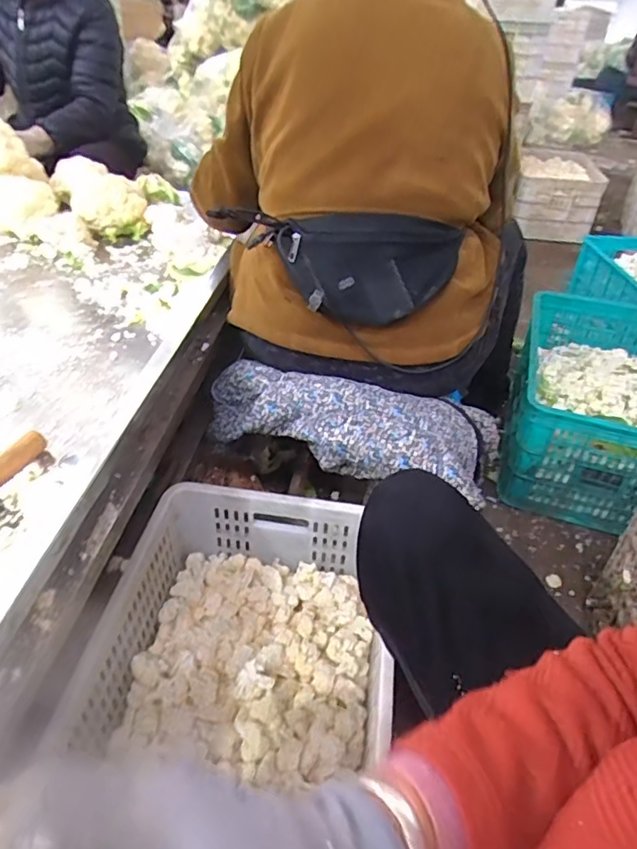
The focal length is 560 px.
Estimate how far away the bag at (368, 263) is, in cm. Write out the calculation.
Endpoints: (273, 243), (462, 243)
Actual size: about 26.4 cm
Size in the image = 462 - 273 = 189 px
Distance = focal length * actual size / size in the image = 560 * 26.4 / 189 = 78.2 cm
